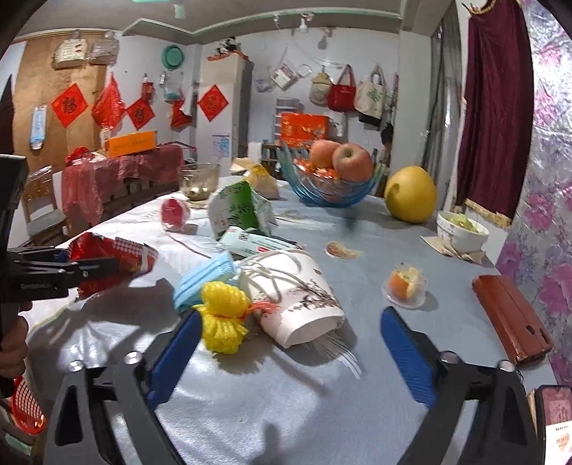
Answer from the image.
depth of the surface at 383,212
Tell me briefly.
Roughly 51.2 centimeters.
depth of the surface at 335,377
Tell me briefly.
Roughly 14.3 centimeters.
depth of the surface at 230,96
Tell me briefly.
Roughly 210.7 centimeters.
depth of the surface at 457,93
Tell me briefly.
Roughly 97.8 centimeters.
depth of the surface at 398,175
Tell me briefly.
Roughly 46.4 centimeters.
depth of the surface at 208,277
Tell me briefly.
Roughly 18.2 centimeters.
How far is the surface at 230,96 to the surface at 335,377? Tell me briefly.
Roughly 258.6 centimeters in a straight line.
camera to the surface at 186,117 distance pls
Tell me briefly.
That's 250.8 centimeters.
